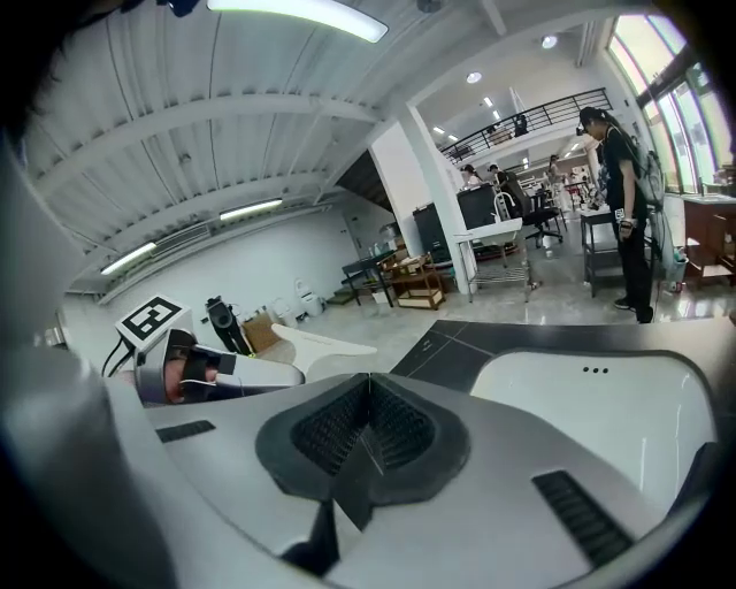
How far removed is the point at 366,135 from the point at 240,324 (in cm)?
401.6

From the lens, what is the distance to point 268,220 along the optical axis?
3629 millimetres

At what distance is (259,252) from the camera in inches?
148.19

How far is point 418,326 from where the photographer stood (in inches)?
77.43

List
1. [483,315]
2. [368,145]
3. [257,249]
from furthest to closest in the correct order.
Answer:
[257,249] → [368,145] → [483,315]

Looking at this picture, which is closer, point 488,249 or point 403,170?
point 488,249

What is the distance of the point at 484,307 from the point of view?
68.10 inches

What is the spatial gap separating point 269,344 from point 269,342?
48 mm

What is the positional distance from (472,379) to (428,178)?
230.3 cm

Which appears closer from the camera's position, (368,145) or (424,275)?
(424,275)

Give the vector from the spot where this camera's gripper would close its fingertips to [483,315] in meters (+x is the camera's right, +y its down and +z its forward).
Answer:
(1.176, 0.221, 1.506)

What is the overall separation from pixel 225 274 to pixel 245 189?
2035 millimetres

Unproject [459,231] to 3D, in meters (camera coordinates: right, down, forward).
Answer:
(1.089, -0.705, 1.948)

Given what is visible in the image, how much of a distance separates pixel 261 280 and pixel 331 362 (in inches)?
120.69

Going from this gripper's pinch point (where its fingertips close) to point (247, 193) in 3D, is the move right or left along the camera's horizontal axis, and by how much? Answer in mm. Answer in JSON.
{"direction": "left", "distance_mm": 2139}

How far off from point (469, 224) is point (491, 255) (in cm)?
53.0

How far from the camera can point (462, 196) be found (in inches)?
82.02

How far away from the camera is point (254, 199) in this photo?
2.926 meters

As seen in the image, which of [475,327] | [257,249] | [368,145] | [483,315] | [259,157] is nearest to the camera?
[475,327]

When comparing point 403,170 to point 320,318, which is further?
point 320,318

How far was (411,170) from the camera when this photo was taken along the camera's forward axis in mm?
2789

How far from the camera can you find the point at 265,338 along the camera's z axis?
10.153 feet

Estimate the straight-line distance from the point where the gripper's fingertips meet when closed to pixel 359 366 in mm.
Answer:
1729

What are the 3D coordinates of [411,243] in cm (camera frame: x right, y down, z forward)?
(68.2, -77.4, 283.7)

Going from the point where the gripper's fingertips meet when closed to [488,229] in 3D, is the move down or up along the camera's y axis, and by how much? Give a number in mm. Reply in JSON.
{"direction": "up", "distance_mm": 706}

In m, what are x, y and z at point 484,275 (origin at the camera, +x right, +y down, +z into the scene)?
(1.396, -0.169, 1.911)

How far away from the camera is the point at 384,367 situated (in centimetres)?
151.8
